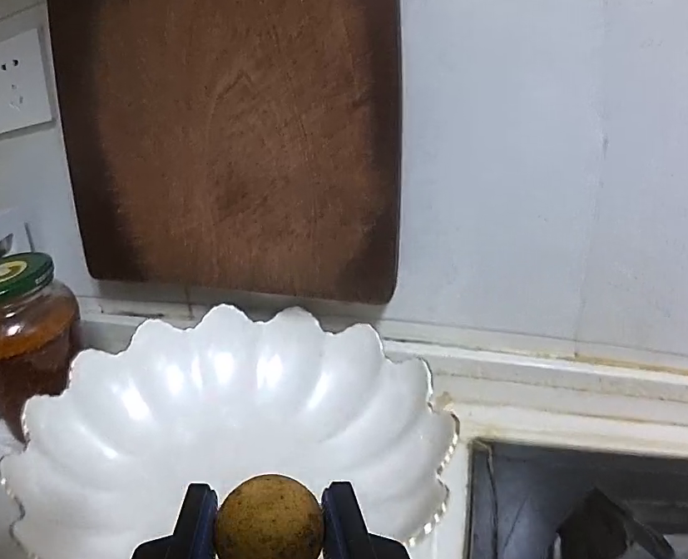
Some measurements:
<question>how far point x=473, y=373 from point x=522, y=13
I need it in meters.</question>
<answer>0.280 m.</answer>
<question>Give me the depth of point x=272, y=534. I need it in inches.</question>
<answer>3.9 in.</answer>
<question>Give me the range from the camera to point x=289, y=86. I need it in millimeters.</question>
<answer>327 mm.</answer>
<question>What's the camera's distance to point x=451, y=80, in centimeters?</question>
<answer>33.4 cm.</answer>
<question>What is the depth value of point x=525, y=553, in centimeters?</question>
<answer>27.6 cm.</answer>
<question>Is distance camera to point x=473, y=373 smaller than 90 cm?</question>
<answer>Yes.</answer>
